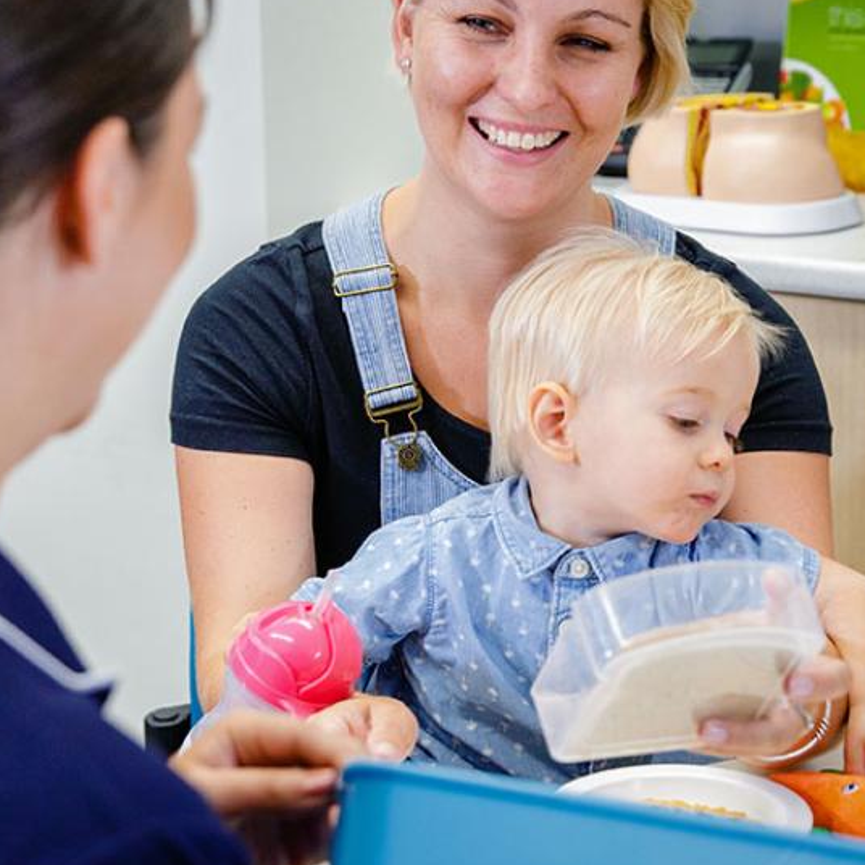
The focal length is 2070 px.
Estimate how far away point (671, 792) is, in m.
1.27
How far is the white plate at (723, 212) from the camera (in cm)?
257.4
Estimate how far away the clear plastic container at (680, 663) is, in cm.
114.2
